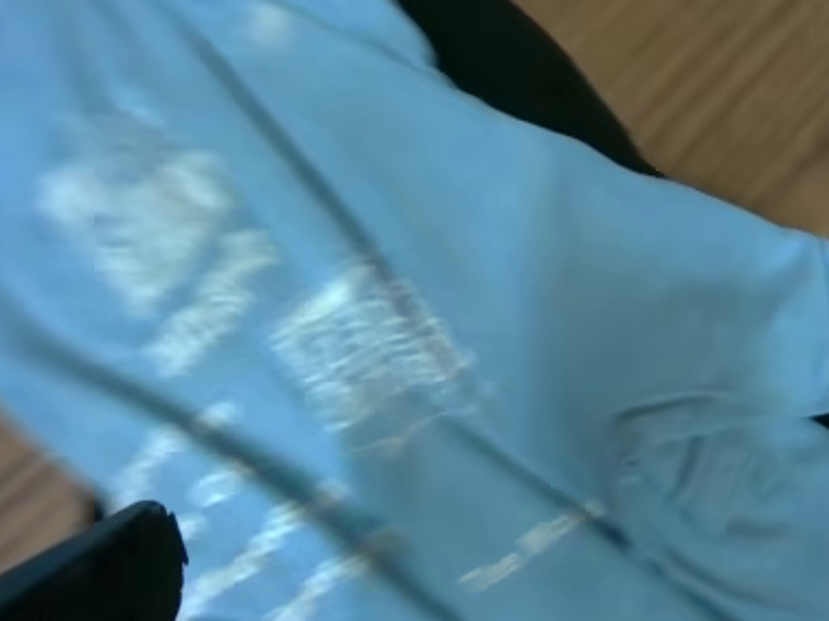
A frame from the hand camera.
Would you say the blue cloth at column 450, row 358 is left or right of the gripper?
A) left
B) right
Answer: A
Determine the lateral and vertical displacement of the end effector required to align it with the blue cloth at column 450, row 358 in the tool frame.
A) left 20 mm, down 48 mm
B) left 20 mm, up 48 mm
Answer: A
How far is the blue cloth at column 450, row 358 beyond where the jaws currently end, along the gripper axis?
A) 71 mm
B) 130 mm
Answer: B
